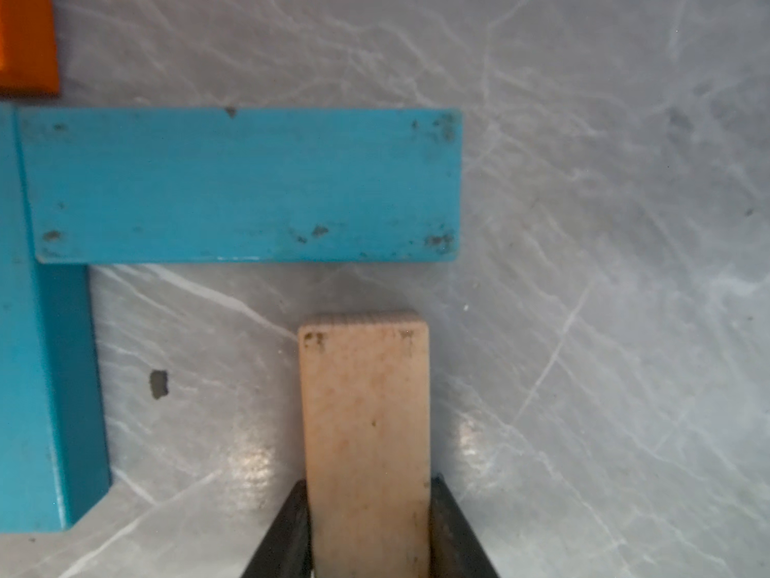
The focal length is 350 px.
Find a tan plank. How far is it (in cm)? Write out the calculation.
Location: (363, 355)
Opposite edges: (306, 467), (430, 465)
Span in the image = sqrt((430 - 306)**2 + (467 - 465)**2) = 124 px
Actual span ~ 2.9 cm
Distance = focal length * actual span / span in the image = 350 * 2.9 / 124 = 8.2 cm
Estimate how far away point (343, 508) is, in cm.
8.2
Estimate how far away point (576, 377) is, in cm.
9.5
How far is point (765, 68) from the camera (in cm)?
8.5
